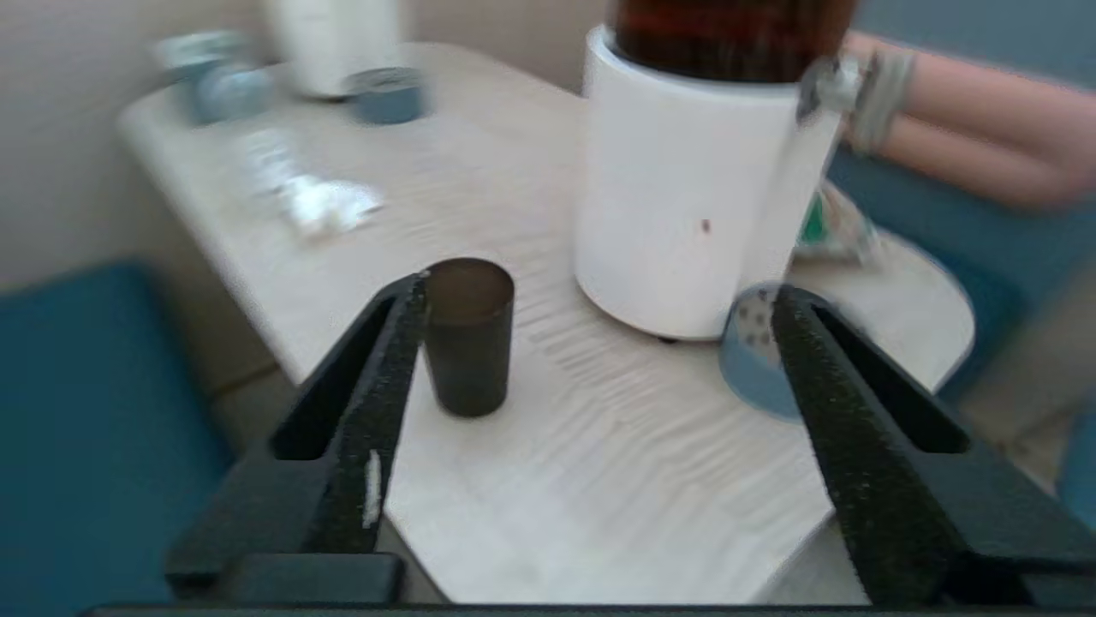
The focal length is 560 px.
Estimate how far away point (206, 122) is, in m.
0.944
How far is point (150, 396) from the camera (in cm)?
86.0
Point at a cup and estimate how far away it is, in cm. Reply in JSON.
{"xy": [469, 284], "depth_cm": 45.0}
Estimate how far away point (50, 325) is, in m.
0.975
